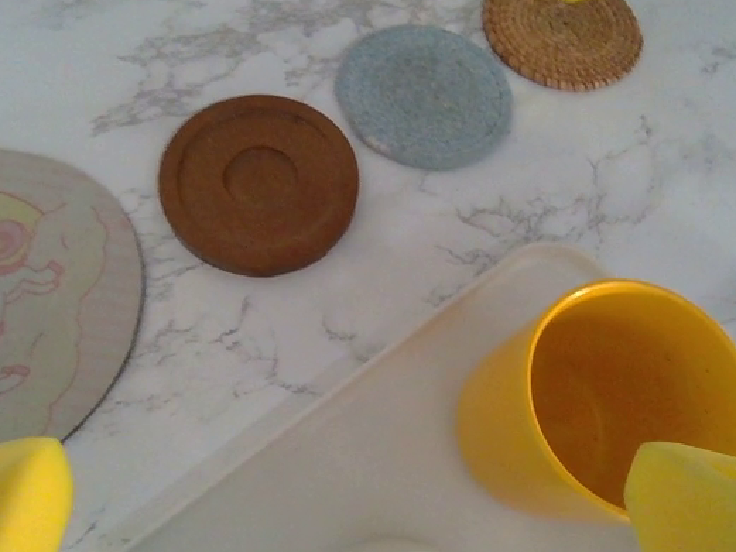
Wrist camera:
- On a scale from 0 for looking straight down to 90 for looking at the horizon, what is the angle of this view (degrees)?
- 24 deg
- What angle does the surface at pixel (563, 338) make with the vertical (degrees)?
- 4 deg
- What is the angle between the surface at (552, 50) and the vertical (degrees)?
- 89 deg
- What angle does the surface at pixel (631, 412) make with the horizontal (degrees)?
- 90 deg
